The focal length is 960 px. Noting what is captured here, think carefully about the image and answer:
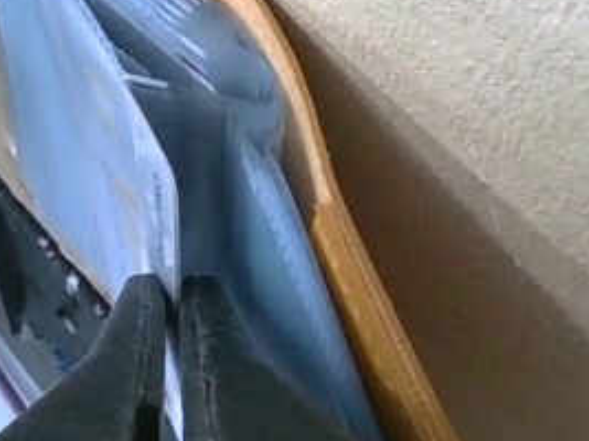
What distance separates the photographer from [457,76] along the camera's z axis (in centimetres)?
10.6

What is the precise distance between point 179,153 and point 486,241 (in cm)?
4.3

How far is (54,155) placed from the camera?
0.588 feet

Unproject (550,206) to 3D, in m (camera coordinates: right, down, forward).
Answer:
(0.027, -0.002, 0.106)

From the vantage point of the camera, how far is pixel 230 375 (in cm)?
10.1

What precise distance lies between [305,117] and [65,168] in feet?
0.243

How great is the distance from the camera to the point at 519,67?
9.8 cm

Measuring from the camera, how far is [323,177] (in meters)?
0.120

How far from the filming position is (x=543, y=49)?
0.095 metres

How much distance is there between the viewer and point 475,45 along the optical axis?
0.333 feet

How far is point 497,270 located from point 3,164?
0.201 m

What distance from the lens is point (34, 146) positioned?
18.6cm

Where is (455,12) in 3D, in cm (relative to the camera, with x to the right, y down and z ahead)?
(1.6, -2.2, 10.1)

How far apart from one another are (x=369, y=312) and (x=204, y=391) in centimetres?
3.0

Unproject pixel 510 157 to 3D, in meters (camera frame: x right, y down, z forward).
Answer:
(0.023, -0.007, 0.107)

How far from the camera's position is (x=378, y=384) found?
120 mm
